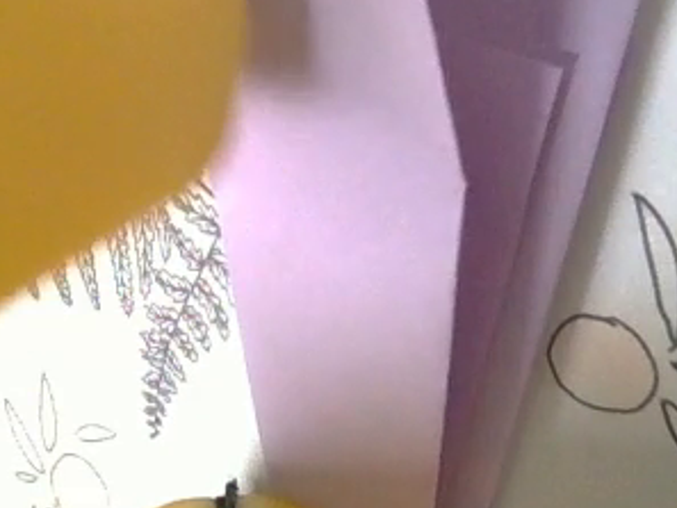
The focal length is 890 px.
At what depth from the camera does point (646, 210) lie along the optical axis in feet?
0.232

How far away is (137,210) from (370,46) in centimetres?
3.1

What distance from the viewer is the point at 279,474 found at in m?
0.091

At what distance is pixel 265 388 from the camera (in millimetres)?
90

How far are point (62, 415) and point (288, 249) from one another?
43 millimetres

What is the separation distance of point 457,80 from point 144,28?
32mm

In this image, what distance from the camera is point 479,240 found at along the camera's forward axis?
77mm

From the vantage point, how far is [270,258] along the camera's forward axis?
0.086m

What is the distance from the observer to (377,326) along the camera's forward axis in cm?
8.2

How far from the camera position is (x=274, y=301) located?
3.42 inches

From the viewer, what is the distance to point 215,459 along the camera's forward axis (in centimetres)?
9.7

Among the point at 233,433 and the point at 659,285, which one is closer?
the point at 659,285

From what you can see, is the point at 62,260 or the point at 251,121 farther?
the point at 251,121

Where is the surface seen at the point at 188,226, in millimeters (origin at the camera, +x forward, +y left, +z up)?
(93, 16, 3)

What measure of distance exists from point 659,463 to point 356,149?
35 mm

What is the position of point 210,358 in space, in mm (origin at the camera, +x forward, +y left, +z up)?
(95, 14, -11)

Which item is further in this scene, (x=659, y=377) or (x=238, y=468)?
(x=238, y=468)

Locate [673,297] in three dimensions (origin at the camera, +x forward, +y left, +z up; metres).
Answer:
(0.071, -0.025, -0.003)

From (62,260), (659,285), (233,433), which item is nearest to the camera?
(62,260)

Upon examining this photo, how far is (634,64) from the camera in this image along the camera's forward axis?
2.71 inches

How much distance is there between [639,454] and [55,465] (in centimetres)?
7.1

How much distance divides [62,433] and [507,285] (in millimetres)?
62

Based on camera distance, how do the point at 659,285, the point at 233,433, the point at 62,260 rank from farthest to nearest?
the point at 233,433 → the point at 659,285 → the point at 62,260
